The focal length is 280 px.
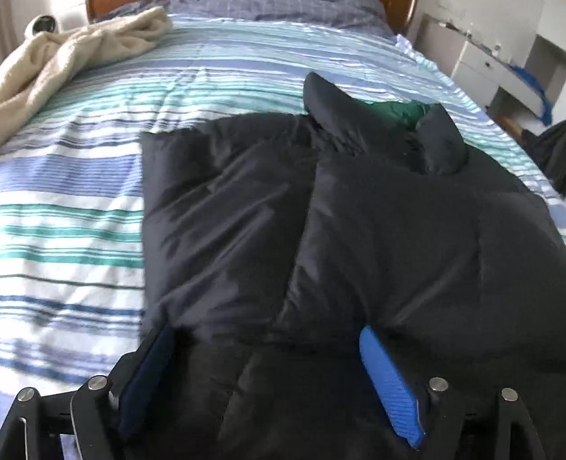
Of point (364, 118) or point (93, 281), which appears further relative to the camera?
point (364, 118)

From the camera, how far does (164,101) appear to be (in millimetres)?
290

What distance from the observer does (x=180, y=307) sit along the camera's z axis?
110 mm

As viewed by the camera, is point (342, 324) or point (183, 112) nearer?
point (342, 324)

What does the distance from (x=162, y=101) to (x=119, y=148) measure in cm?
11.2

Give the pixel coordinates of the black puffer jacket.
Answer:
(356, 236)

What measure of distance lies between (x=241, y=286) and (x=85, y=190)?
159mm

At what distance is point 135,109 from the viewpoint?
271mm

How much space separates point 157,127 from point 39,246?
6.44 inches

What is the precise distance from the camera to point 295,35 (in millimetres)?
696

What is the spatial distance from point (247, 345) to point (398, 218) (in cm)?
9.4

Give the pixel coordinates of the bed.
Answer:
(21,236)

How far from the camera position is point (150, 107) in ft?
0.906

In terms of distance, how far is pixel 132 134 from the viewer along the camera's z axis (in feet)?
0.770

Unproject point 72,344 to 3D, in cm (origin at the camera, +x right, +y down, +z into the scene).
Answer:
(-11.2, 5.8, 10.6)

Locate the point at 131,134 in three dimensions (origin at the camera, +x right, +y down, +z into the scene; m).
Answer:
(-0.148, -0.099, 0.234)

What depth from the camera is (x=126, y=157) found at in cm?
20.8

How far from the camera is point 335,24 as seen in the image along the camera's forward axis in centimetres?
90.8

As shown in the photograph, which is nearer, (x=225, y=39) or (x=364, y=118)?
(x=364, y=118)
